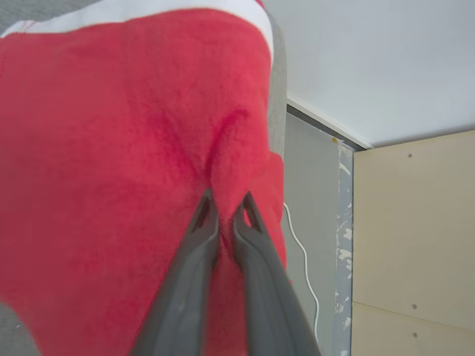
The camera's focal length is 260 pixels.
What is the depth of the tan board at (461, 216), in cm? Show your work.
Actual size ≈ 57.0 cm
Opposite edges: (461, 133), (461, 327)
Size in pixels = 327 - 133 = 194 px
Distance from the camera = focal length * actual size / size in pixels = 260 * 57.0 / 194 = 76.4 cm
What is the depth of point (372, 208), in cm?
96.7
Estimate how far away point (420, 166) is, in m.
0.869
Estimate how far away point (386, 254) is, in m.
0.910
